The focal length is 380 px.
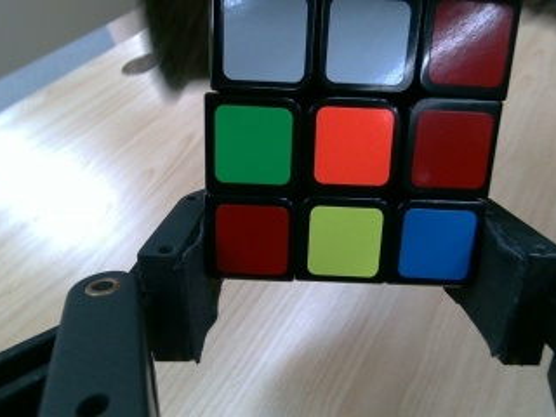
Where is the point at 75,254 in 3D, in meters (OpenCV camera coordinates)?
(-0.135, 0.031, 0.256)

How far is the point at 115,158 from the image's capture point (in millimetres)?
325

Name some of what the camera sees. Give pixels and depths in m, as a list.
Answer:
- cube (355, 145): 0.082 m
- tabletop (37, 174): 0.328 m

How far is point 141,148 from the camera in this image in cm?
32.9

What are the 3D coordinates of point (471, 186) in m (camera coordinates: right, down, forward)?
(0.044, -0.005, 0.083)

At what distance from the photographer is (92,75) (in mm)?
451

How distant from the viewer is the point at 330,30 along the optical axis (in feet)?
0.252

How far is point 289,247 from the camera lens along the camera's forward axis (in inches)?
3.51

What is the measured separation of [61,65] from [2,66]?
453 millimetres

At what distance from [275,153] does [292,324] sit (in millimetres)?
133

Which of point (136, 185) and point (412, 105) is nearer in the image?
point (412, 105)

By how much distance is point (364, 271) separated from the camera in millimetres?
89

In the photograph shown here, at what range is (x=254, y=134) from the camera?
8.3 cm

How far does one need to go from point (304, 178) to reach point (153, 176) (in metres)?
0.238

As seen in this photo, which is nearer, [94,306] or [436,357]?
[94,306]

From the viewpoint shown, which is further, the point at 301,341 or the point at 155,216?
the point at 155,216

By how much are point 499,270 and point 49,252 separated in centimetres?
27.4

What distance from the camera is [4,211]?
0.990 ft
